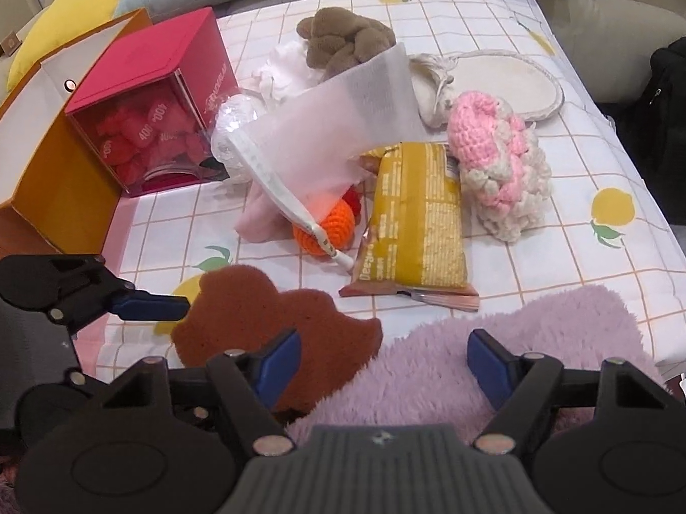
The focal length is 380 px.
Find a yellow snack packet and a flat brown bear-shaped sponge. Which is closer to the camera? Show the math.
Yellow snack packet: pixel (417, 219), depth ≈ 22.9 cm
Flat brown bear-shaped sponge: pixel (239, 310), depth ≈ 20.3 cm
Compare the depths: 20.3 < 22.9
Answer: flat brown bear-shaped sponge
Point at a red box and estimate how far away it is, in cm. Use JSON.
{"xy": [153, 52], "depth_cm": 22.8}
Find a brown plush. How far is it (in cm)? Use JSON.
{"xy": [346, 38], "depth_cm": 25.7}
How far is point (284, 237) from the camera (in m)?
0.275
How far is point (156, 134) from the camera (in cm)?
25.7
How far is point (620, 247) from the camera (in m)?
0.256
